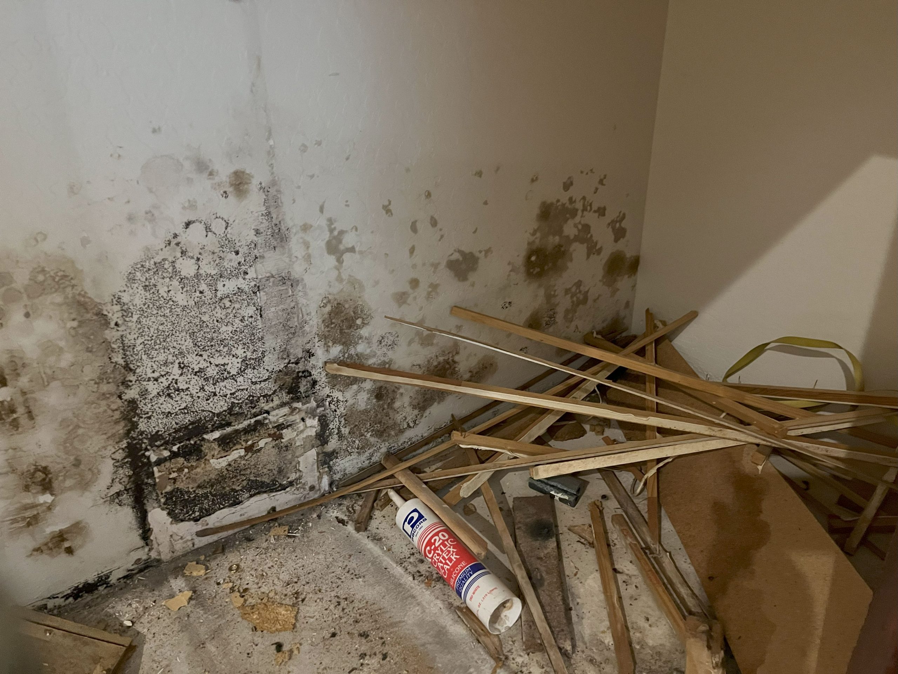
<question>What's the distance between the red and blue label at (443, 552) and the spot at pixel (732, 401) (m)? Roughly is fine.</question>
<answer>The estimated distance from the spot at pixel (732, 401) to the red and blue label at (443, 552) is 0.6 m.</answer>
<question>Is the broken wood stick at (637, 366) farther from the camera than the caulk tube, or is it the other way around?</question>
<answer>Of the broken wood stick at (637, 366) and the caulk tube, the one farther from the camera is the broken wood stick.</answer>
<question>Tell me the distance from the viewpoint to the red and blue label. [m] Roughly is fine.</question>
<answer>From where the picture was taken, the red and blue label is about 1.1 m away.</answer>
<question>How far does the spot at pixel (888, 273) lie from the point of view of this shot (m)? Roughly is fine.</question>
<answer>Measured from the camera, the spot at pixel (888, 273) is 1.2 m away.</answer>
